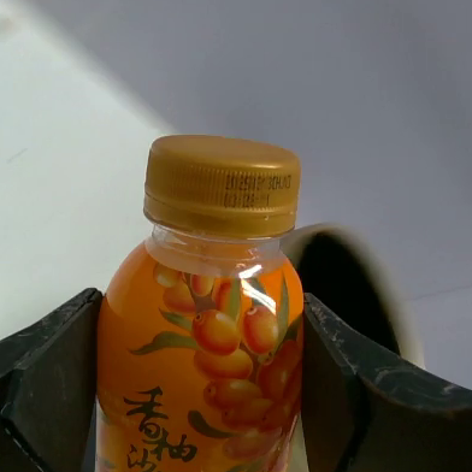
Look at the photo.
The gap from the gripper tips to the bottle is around 0.045 m.
